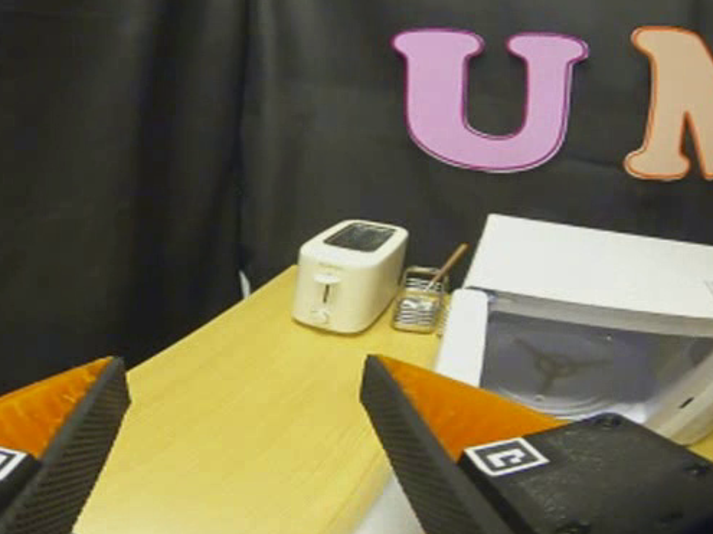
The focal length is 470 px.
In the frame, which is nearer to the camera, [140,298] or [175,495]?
[175,495]

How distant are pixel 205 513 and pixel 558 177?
0.696 metres

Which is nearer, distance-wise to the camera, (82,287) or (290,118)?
(82,287)

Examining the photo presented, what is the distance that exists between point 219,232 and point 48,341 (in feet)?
1.341

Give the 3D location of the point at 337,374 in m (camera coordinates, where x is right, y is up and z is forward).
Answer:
(-0.019, -0.164, 0.600)

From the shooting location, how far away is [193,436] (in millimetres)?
444

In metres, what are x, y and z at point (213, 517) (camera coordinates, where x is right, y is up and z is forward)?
(-0.109, -0.269, 0.353)

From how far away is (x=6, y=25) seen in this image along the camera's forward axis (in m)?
0.376

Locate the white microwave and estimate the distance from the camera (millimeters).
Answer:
[627, 271], 441 millimeters

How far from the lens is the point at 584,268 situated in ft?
1.457

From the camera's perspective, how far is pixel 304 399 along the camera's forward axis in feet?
1.775

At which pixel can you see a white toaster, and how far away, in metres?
[349,275], 0.629 metres

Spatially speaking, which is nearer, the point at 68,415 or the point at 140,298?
the point at 68,415

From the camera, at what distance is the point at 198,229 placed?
80.4cm

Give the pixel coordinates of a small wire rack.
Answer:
(419, 300)

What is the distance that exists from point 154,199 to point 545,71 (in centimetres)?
67.8

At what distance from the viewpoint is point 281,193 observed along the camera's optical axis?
853 millimetres

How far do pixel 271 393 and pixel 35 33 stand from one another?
62.1cm

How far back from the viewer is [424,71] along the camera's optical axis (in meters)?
0.702

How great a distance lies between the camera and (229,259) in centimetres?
91.4
